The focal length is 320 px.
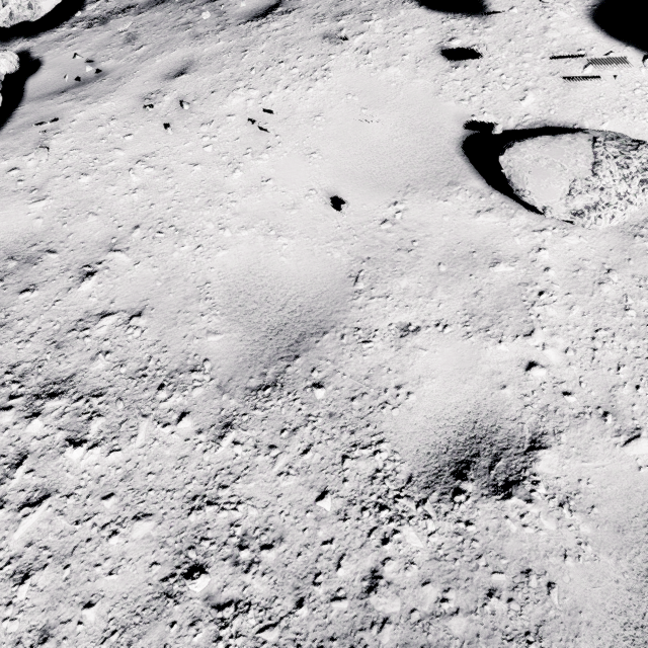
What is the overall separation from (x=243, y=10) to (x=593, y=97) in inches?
150

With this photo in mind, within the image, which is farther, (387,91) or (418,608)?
(387,91)

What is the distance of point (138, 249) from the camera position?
88.8 inches

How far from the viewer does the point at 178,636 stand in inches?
52.3

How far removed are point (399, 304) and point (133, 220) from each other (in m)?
2.01

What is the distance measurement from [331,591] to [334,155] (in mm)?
2790

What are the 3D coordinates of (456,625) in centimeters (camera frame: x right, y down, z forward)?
(53, 121, 130)

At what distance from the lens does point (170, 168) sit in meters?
2.63

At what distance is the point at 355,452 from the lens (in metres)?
1.62

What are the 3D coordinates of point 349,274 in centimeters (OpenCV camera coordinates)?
(17, -32, 211)

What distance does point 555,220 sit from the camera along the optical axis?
88.5 inches

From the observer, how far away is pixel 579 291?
2.01m

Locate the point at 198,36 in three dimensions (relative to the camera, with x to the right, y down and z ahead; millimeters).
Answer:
(-1386, -3182, 3592)

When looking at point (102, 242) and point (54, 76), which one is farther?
point (54, 76)

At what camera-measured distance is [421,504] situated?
151 centimetres

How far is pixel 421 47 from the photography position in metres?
2.91

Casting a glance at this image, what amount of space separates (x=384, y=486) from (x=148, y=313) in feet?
5.54

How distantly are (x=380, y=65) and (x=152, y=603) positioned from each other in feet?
13.1

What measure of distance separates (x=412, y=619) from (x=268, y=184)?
2.69 metres

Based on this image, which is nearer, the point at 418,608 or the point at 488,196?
the point at 418,608

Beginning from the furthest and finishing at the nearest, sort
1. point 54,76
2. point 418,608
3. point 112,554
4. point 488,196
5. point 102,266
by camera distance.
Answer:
point 54,76, point 488,196, point 102,266, point 112,554, point 418,608

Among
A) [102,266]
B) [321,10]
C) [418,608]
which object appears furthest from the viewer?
[321,10]

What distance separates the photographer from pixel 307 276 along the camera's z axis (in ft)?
6.93
